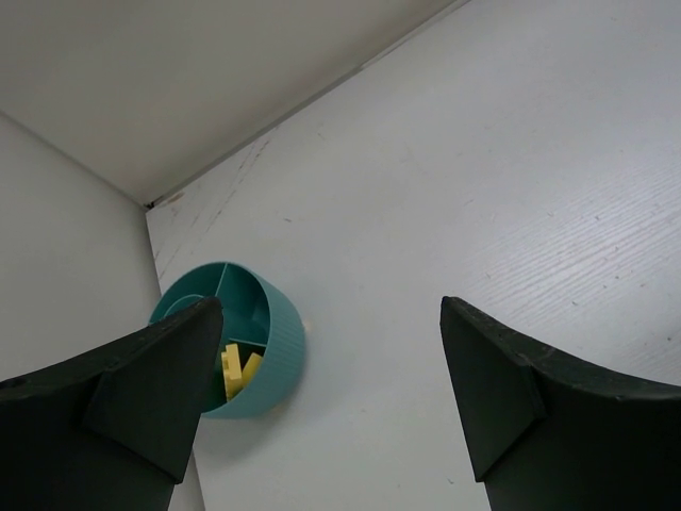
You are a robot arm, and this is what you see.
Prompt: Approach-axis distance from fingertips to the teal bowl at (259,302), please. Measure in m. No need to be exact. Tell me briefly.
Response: To be level with the teal bowl at (259,302), the gripper must still advance 0.18 m.

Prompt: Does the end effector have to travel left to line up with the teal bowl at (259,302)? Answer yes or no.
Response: yes

